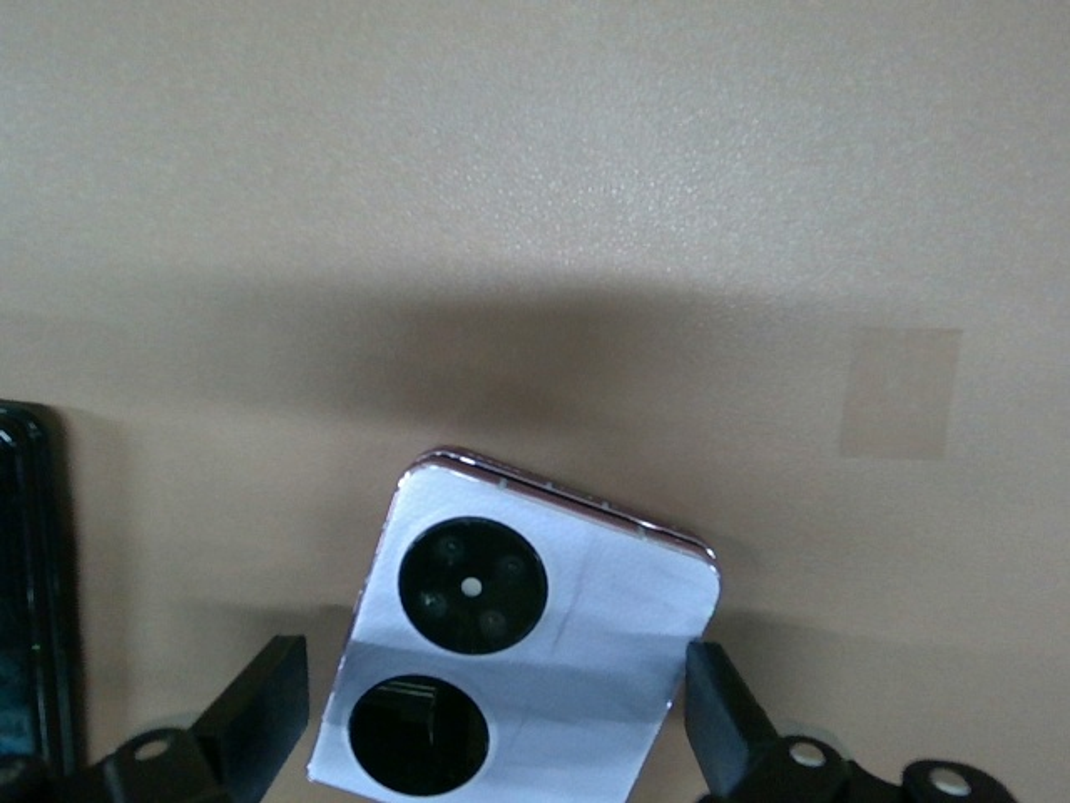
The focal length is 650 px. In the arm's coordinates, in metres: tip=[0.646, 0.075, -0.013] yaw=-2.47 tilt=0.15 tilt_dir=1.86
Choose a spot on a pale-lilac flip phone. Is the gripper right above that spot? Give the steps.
Pale-lilac flip phone: pixel (537, 644)
Spot straight below the gripper: (499, 653)
Error right in the image ≈ 0.011 m
Error up in the image ≈ 0.015 m
Image right, in the arm's axes = (cos(yaw), sin(yaw)) = (cos(-2.47), sin(-2.47)) = (-0.783, -0.622)
Image up, in the arm's axes = (-sin(yaw), cos(yaw)) = (0.622, -0.783)
Move = error right × image right + error up × image up = 0.011 × (-0.783, -0.622) + 0.015 × (0.622, -0.783) = (0.001, -0.019) m
Goal = tip + move = (0.646, 0.075) + (0.001, -0.019) = (0.647, 0.056) m
Length of the move = √(0.001² + (-0.019)²) = 0.019 m
Lined up (within 0.02 m)? 0.019 < 0.02, so yes
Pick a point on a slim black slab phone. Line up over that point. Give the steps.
Slim black slab phone: pixel (27, 586)
Spot straight below the gripper: (499, 653)
Error right in the image ≈ -0.109 m
Error up in the image ≈ 0.025 m
Image right, in the arm's axes = (cos(yaw), sin(yaw)) = (cos(-2.47), sin(-2.47)) = (-0.783, -0.622)
Image up, in the arm's axes = (-sin(yaw), cos(yaw)) = (0.622, -0.783)
Move = error right × image right + error up × image up = -0.109 × (-0.783, -0.622) + 0.025 × (0.622, -0.783) = (0.101, 0.048) m
Goal = tip + move = (0.646, 0.075) + (0.101, 0.048) = (0.747, 0.123) m
Length of the move = √(0.101² + 0.048²) = 0.112 m
Lined up to begin with (within 0.02 m)? 0.112 ≥ 0.02, so no
